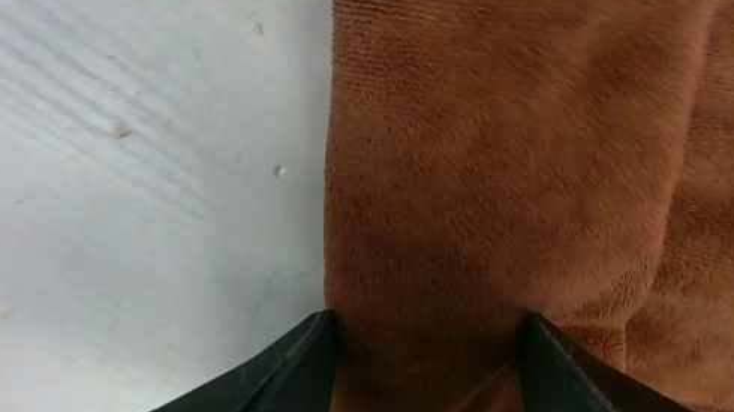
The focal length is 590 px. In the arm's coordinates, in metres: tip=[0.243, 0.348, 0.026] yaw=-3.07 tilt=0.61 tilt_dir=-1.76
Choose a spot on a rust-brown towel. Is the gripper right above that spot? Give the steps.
Rust-brown towel: at (614, 123)
Going straight down, the gripper lands at: (425, 327)
Offset right in the picture ≈ 0.043 m
Offset up in the picture ≈ 0.050 m
Picture right, in the arm's axes = (cos(yaw), sin(yaw)) = (cos(-3.07), sin(-3.07)) = (-0.997, -0.072)
Picture up, in the arm's axes = (-sin(yaw), cos(yaw)) = (0.072, -0.997)
Move = offset right × picture right + offset up × picture up = 0.043 × (-0.997, -0.072) + 0.050 × (0.072, -0.997) = (-0.039, -0.053) m
Target = tip + move = (0.243, 0.348) + (-0.039, -0.053) = (0.204, 0.295) m
Distance to move = √((-0.039)² + (-0.053)²) = 0.066 m
Lined up (within 0.02 m)? 0.066 ≥ 0.02, so no
